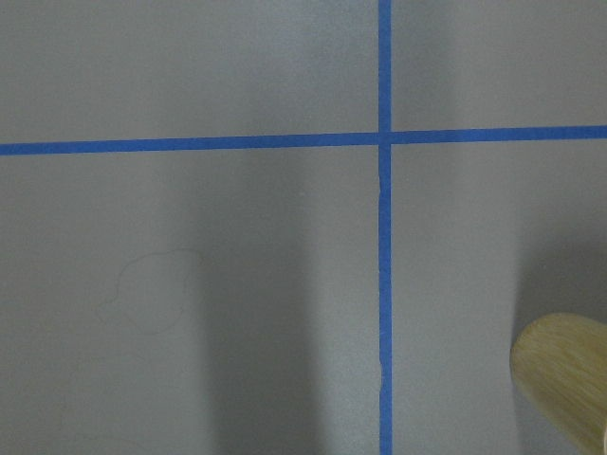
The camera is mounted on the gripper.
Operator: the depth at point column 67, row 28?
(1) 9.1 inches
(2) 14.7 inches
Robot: 2
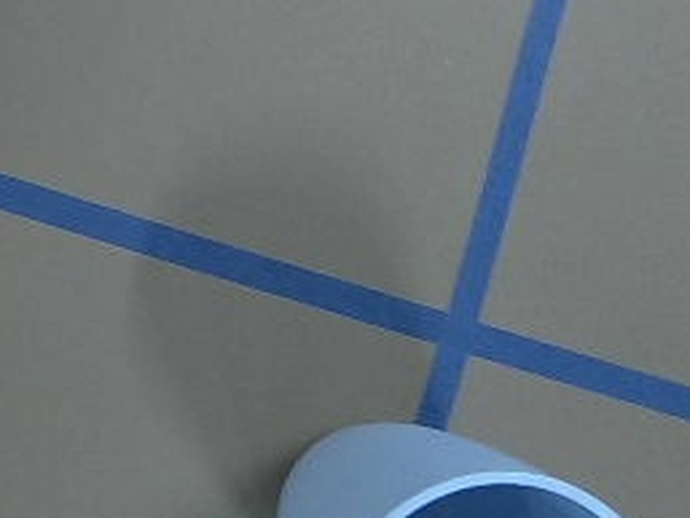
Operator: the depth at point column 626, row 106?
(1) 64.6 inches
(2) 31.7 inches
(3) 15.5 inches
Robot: 3
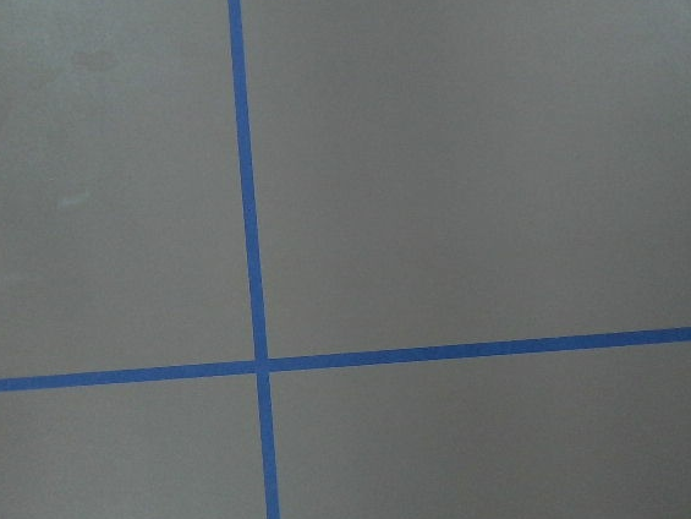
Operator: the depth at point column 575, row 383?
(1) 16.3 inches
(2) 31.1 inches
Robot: 1
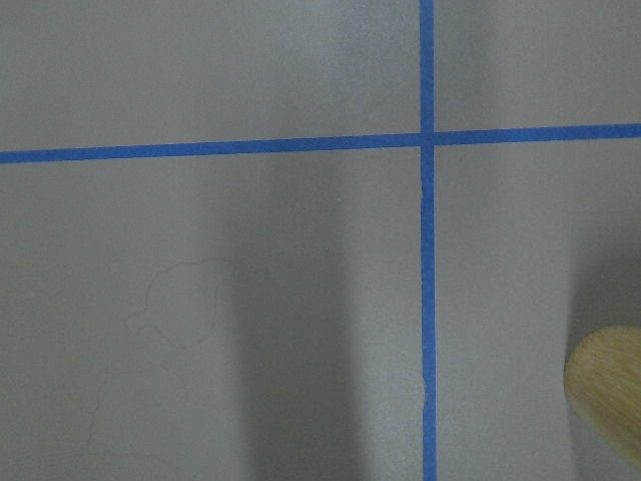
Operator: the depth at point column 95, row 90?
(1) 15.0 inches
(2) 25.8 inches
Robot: 1
